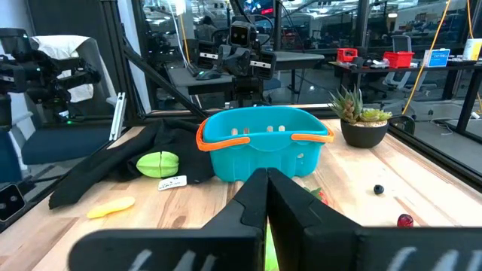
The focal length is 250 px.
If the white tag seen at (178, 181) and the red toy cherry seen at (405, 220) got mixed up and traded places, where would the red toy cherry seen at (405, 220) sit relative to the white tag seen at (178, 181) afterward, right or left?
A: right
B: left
B
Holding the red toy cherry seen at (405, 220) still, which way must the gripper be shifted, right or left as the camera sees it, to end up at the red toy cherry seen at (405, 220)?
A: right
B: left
A
